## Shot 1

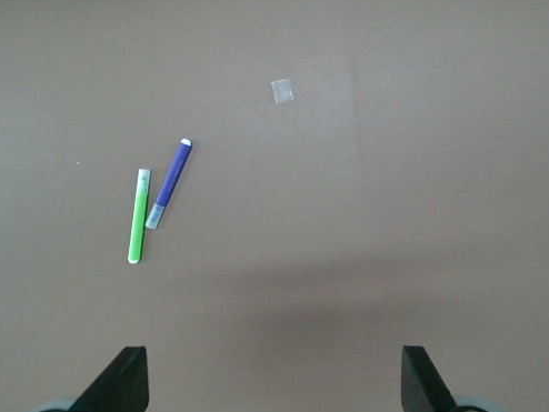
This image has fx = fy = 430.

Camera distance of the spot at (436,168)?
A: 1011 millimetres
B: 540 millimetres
B
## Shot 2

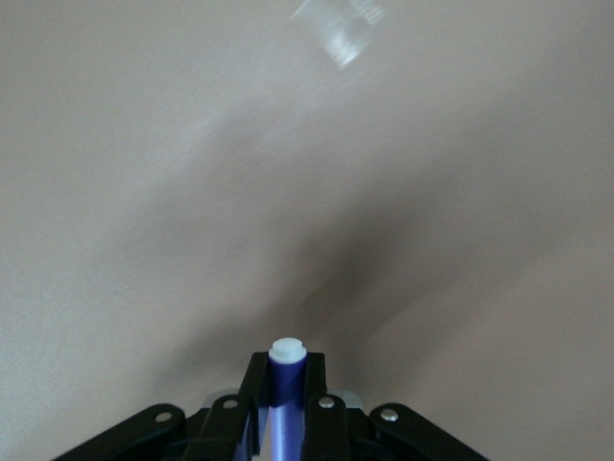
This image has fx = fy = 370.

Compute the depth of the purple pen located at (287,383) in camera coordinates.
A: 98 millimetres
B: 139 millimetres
B
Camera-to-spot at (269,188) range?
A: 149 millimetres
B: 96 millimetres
A
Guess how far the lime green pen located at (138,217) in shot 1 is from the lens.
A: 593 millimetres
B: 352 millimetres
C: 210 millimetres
A
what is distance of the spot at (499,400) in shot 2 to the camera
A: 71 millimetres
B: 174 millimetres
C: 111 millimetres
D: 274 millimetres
B
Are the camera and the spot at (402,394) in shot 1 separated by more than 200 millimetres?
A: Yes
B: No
B
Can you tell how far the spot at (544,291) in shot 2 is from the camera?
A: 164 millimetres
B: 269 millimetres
A
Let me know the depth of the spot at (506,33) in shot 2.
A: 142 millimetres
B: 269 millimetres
A
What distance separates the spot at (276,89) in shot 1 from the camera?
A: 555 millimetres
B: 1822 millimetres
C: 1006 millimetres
A
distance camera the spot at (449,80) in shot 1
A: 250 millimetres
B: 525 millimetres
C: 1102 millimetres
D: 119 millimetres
B
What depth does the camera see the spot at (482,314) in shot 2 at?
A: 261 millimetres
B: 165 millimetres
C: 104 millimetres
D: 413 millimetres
B
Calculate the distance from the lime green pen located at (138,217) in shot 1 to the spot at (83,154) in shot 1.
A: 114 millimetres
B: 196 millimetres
A
